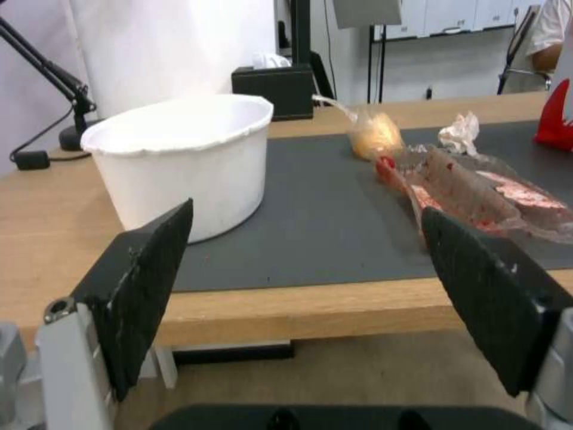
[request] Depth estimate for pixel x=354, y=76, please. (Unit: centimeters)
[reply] about 301.7 centimeters
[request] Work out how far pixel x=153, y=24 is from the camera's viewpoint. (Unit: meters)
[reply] about 0.789 meters
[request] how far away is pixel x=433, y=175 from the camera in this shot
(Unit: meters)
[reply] about 0.392 meters
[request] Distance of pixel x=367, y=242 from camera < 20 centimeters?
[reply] no
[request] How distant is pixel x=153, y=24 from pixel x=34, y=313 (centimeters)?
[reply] about 70.4 centimeters
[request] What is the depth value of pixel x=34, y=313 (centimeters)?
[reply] about 27.4 centimeters
